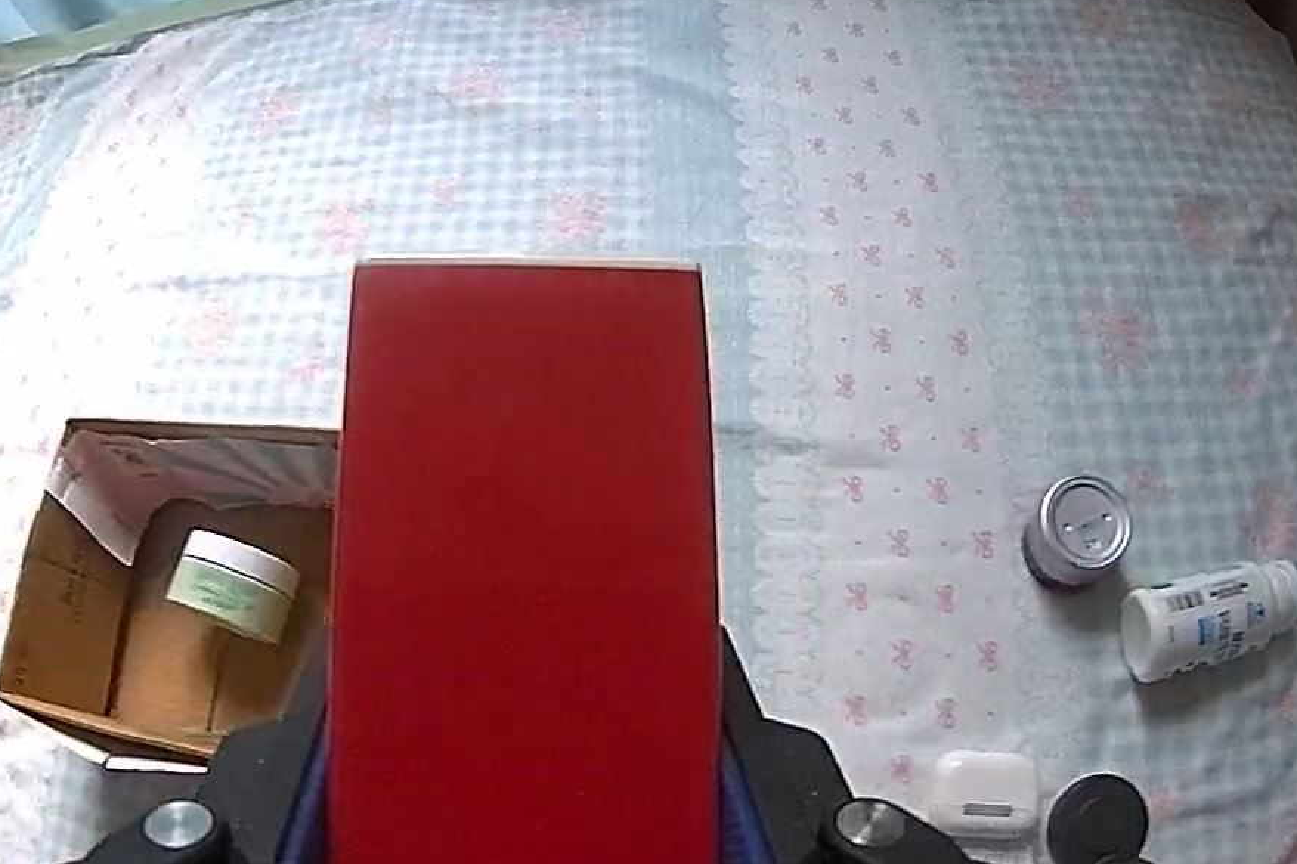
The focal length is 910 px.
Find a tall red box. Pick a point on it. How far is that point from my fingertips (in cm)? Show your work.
Where the fingertips would meet: pixel (524, 672), depth ≈ 12.9 cm
Tall red box: pixel (525, 684), depth ≈ 8.9 cm
Ahead = object depth − fingertip depth = 8.9 − 12.9 = -4.0 cm
Right of the fingertips ≈ 0.0 cm
Down from the fingertips ≈ -1.0 cm
Distance = √(ahead² + right² + down²) = √((-4.0)² + 0.0² + (-1.0)²) = 4.1 cm
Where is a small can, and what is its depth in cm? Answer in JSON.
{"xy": [1079, 529], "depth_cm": 37.8}
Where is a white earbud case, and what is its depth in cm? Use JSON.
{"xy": [987, 790], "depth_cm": 36.0}
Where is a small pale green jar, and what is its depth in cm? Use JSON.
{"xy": [234, 573], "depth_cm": 45.3}
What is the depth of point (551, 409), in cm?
9.6
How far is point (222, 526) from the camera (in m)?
0.522
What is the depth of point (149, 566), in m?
0.525
